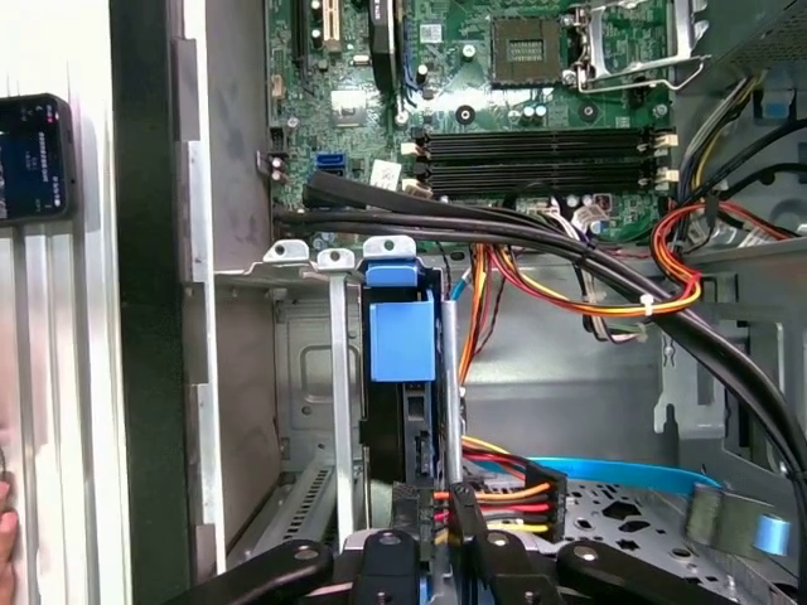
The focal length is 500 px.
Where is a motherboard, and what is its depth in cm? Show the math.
Pixel: (449, 101)
Edge pixels: (270, 120), (670, 120)
Apparent size = 670 - 270 = 400 px
Physical size: about 24.4 cm
Distance = focal length * physical size / apparent size = 500 * 24.4 / 400 = 30.5 cm
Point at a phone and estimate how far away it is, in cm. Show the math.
Pixel: (38, 158)
Edge pixels: (38, 95), (38, 221)
Apparent size = 221 - 95 = 126 px
Physical size: about 7.9 cm
Distance = focal length * physical size / apparent size = 500 * 7.9 / 126 = 31.3 cm
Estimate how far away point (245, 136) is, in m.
0.268
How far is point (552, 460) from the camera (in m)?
0.211
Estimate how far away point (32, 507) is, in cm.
32.9
